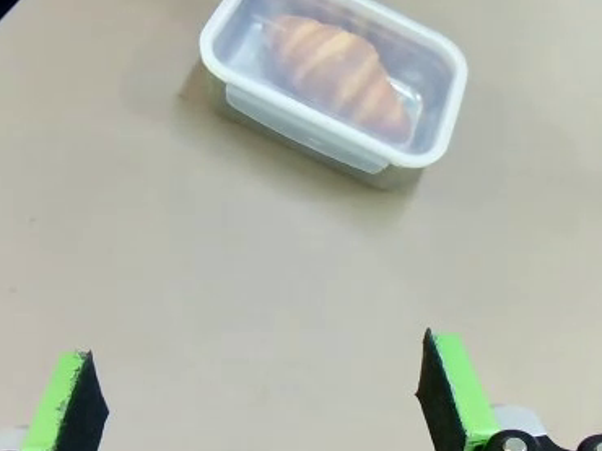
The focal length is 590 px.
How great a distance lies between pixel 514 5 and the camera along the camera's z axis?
1.931ft

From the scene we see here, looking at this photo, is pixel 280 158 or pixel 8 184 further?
pixel 280 158

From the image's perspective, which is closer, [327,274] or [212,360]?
[212,360]

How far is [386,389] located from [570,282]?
0.195 m

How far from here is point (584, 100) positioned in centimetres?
55.6

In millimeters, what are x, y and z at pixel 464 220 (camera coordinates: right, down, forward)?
(131, -3, 458)

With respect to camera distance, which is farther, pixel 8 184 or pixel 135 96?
pixel 135 96

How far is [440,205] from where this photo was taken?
17.99 inches

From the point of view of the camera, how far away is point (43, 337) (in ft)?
1.125

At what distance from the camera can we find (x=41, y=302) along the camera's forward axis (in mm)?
351

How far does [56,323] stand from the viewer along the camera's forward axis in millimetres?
349

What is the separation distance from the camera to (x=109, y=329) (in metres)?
0.357

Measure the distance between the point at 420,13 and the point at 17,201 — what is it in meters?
0.404

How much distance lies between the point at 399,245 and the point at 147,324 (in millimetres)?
192

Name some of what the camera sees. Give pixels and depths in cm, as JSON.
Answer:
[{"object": "croissant", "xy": [339, 72], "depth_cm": 44.3}]

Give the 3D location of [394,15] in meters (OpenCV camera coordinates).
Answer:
(0.077, -0.168, 0.449)

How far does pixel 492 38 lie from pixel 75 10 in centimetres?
40.0

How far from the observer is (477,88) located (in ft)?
1.702
